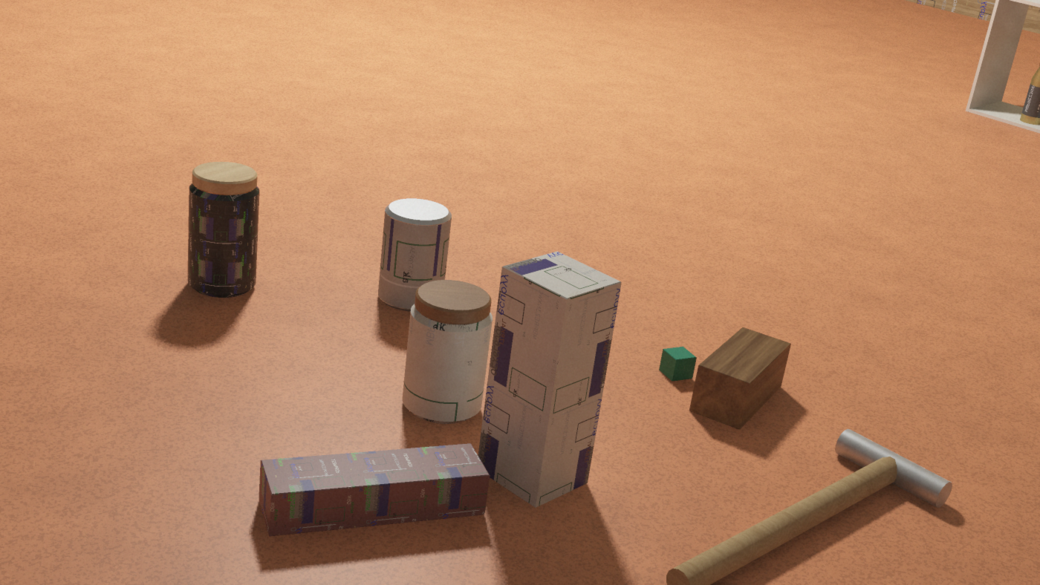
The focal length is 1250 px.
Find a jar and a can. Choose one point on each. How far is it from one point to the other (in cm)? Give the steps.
Jar: at (447, 351), depth ≈ 114.3 cm
Can: at (412, 249), depth ≈ 136.4 cm
Gap across the image ≈ 11.3 cm
Depth gap = 136.4 - 114.3 = 22.1 cm
Total distance = √(gap across the image² + depth gap²) = √(11.3² + 22.1²) = 24.8 cm
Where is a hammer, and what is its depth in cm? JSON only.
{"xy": [816, 508], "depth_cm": 108.1}
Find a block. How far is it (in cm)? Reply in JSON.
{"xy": [677, 364], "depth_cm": 131.3}
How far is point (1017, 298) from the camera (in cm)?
166.9
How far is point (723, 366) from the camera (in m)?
1.247
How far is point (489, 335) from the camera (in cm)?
116.7
